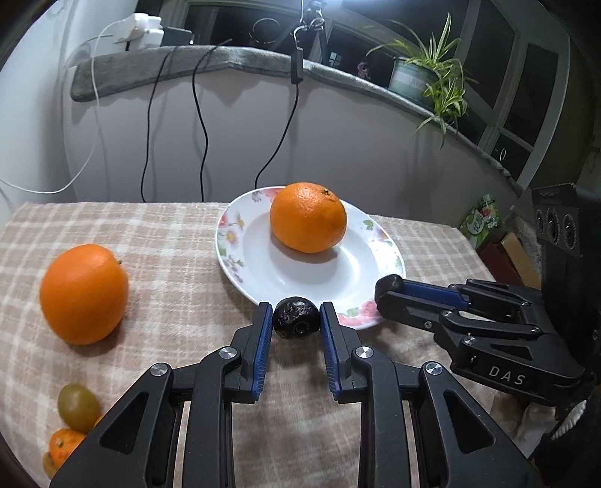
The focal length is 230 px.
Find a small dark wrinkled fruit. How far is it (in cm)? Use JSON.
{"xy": [296, 319], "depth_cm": 11.4}
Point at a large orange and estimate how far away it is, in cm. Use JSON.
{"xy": [308, 217], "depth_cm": 19.1}
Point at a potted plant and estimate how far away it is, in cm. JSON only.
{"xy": [425, 75], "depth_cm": 35.3}
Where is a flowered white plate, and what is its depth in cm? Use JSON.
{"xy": [230, 240], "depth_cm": 18.4}
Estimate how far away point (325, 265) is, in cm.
22.3
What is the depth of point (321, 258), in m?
0.228
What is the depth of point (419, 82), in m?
0.375
